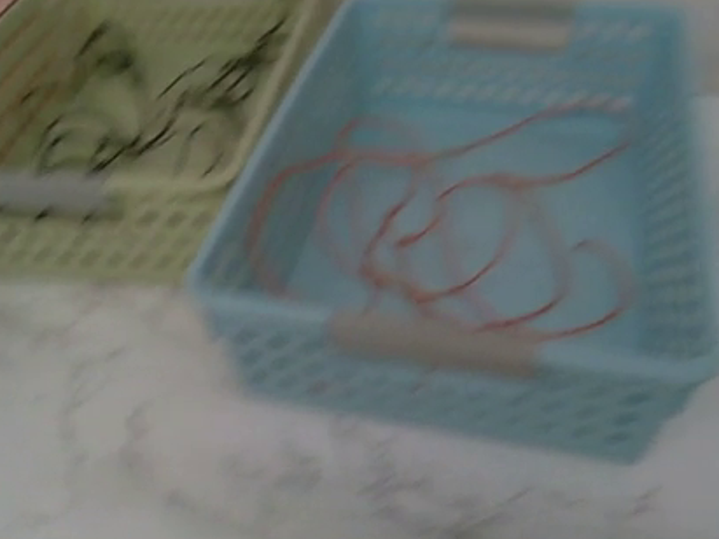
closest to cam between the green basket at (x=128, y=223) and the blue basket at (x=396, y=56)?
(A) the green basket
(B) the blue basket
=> A
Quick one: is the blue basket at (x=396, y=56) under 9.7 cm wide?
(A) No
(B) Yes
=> A
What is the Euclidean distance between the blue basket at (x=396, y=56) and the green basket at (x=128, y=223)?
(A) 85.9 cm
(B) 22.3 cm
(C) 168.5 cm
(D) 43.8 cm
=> B
